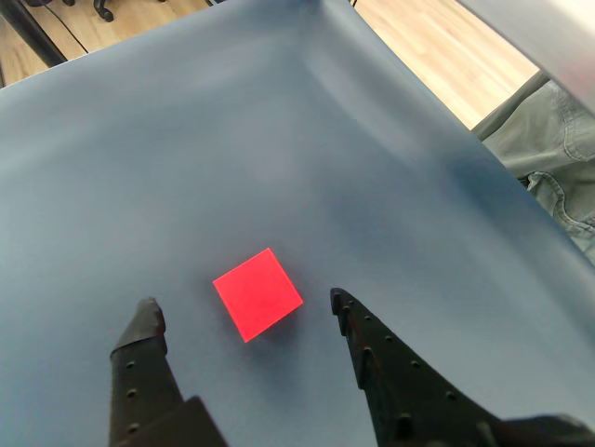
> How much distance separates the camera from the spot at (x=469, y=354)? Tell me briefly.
Its depth is about 14.6 centimeters.
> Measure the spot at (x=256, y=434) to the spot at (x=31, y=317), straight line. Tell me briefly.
Best guess: 15.7 centimeters.
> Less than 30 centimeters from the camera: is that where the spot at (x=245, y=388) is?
Yes.
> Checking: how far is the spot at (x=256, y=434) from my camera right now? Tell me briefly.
Roughly 13.2 centimeters from the viewpoint.
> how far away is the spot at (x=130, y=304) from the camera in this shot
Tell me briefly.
The spot at (x=130, y=304) sits about 14.5 centimeters away.
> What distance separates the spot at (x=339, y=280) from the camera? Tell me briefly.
Depth: 15.3 centimeters.
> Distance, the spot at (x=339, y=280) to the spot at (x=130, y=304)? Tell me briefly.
About 13.5 centimeters, straight-line.
